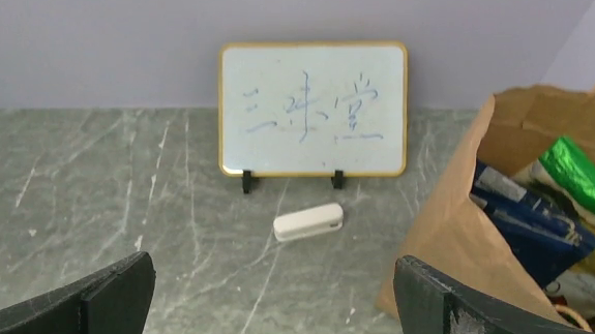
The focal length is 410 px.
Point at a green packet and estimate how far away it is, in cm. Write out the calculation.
Pixel: (563, 175)
Endpoints: (563, 208), (592, 163)
Span in the image = √((592 - 563)² + (208 - 163)²) = 54 px
Physical span ≈ 5.2 cm
Depth = focal length · physical span / span in the image = 410 · 5.2 / 54 = 39.5 cm
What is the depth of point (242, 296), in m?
0.585
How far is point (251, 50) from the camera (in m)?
0.646
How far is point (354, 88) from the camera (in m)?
0.645
